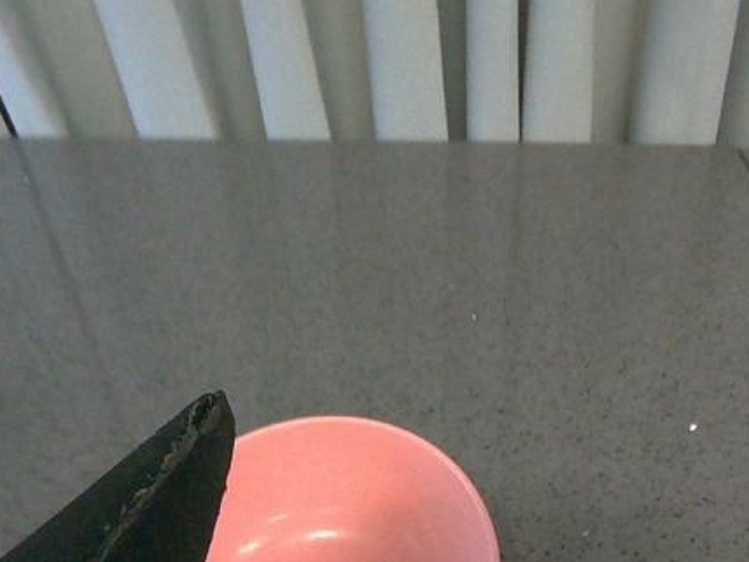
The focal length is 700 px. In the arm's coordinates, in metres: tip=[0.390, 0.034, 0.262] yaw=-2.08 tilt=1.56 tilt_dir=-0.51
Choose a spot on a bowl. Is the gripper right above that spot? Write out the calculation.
Bowl: pixel (356, 543)
Spot straight below the gripper: below the picture
Error right in the picture ≈ -0.053 m
Error up in the picture ≈ 0.121 m
Picture right, in the arm's axes = (cos(yaw), sin(yaw)) = (cos(-2.08), sin(-2.08)) = (-0.487, -0.873)
Picture up, in the arm's axes = (-sin(yaw), cos(yaw)) = (0.873, -0.487)
Move = error right × picture right + error up × picture up = -0.053 × (-0.487, -0.873) + 0.121 × (0.873, -0.487) = (0.131, -0.013) m
New position = tip + move = (0.390, 0.034) + (0.131, -0.013) = (0.521, 0.021) m
Length of the move = √(0.131² + (-0.013)²) = 0.132 m
Lined up (within 0.02 m)? 0.132 ≥ 0.02, so no
